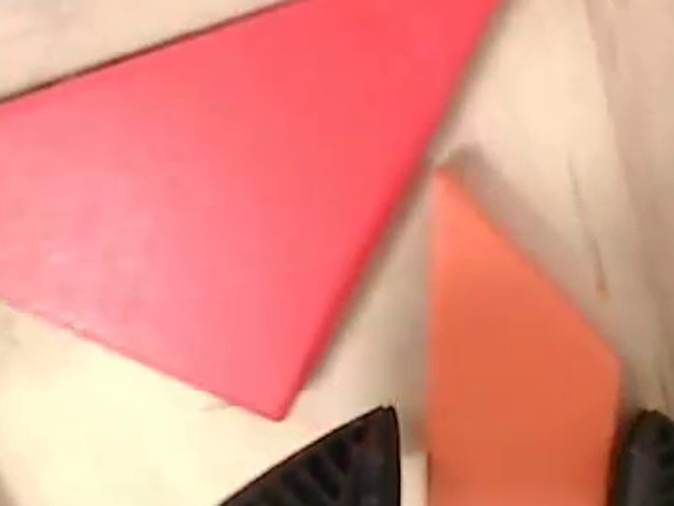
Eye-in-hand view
What's the distance between the square wooden tray near <673, 183> and the spot at pixel <124, 291>?
7.2cm
Taking 27cm as the threshold, is the spot at pixel <124, 291> beyond it from the camera?
no
How far is the red triangle near <193, 204> from where the picture was taken?
11.4cm
Tell me if the spot at pixel <576, 253> is beyond 6cm from the camera.
yes
